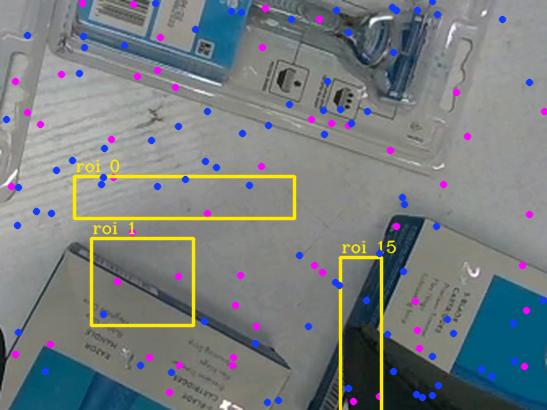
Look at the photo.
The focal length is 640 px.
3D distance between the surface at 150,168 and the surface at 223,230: 45 millimetres
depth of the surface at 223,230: 304 millimetres
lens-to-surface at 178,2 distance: 274 millimetres
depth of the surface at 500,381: 302 millimetres
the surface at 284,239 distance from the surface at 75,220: 99 millimetres
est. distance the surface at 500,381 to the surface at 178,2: 223 millimetres
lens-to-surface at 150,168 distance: 295 millimetres
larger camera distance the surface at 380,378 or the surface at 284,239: The surface at 284,239
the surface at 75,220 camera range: 287 millimetres
